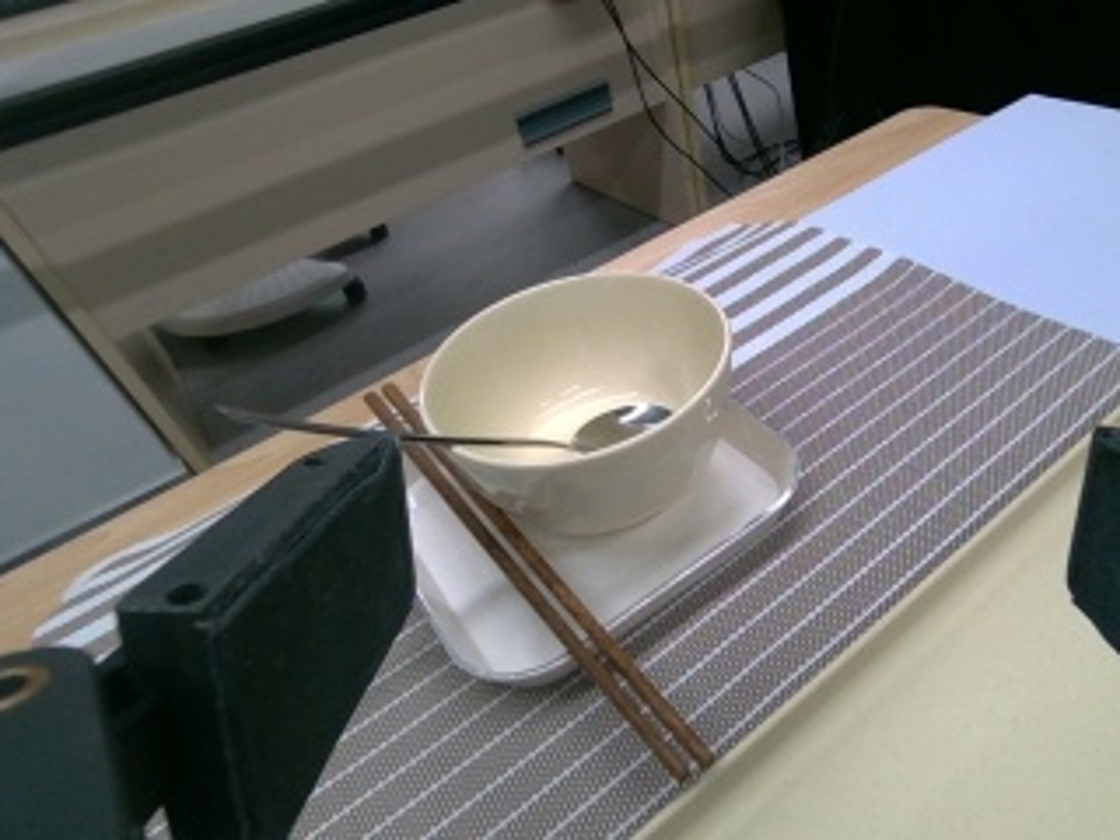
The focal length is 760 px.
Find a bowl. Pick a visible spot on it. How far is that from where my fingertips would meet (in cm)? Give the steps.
Where the fingertips would meet: pixel (728, 469), depth ~ 11.4 cm
Bowl: pixel (596, 341), depth ~ 34.1 cm
Ahead = object depth - fingertip depth = 34.1 - 11.4 = 22.7 cm
Right of the fingertips ~ -4.0 cm
Down from the fingertips ~ -4.3 cm
Distance = sqrt(ahead**2 + right**2 + down**2) = sqrt(22.7**2 + (-4.0)**2 + (-4.3)**2) = 23.4 cm
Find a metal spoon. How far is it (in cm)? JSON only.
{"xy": [628, 414], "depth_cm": 33.6}
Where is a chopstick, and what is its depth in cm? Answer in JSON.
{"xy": [593, 645], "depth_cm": 25.6}
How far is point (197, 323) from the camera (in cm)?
167.5
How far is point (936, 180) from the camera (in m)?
0.493
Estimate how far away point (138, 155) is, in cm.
109.3
